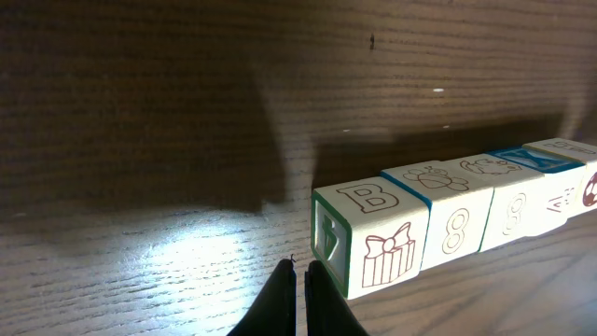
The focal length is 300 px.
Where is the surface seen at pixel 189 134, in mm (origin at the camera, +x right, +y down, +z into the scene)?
(-33, -10, 91)

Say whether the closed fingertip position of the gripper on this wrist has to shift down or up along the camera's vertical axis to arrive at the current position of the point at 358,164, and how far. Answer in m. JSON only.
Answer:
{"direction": "up", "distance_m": 0.035}

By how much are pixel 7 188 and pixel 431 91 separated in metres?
0.14

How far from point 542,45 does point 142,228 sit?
0.607ft

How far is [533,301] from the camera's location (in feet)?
0.75

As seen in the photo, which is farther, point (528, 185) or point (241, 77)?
point (528, 185)

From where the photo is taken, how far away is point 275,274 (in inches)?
3.17

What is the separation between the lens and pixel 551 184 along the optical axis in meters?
0.12

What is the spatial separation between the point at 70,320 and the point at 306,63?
112 millimetres

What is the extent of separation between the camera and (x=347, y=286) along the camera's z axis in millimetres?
98

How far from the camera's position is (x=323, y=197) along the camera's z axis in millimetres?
106

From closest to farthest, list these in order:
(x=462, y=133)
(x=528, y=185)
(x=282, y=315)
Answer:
1. (x=282, y=315)
2. (x=528, y=185)
3. (x=462, y=133)

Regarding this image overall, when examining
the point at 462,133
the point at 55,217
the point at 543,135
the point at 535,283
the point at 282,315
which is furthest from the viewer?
the point at 535,283

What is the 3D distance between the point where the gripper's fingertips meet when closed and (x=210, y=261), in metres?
0.03

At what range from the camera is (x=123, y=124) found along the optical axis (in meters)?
0.08

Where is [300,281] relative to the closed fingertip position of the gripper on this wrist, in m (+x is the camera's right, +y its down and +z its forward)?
(0.001, 0.014, 0.033)

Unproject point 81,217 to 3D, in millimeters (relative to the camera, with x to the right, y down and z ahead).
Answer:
(-63, 14, 87)

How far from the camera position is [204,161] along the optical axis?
0.10 meters

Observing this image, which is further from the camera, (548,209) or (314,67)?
(548,209)

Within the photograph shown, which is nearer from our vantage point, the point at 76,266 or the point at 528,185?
the point at 76,266

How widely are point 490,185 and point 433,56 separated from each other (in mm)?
53

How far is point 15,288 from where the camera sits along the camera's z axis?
0.09 meters

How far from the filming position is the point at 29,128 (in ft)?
0.25

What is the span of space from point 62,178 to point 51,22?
0.04m

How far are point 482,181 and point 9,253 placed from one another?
0.15 m

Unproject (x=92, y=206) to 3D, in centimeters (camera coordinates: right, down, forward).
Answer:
(-6.0, 1.1, 8.7)

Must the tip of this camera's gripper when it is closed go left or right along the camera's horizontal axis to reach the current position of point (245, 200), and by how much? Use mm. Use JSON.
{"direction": "left", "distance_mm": 18}
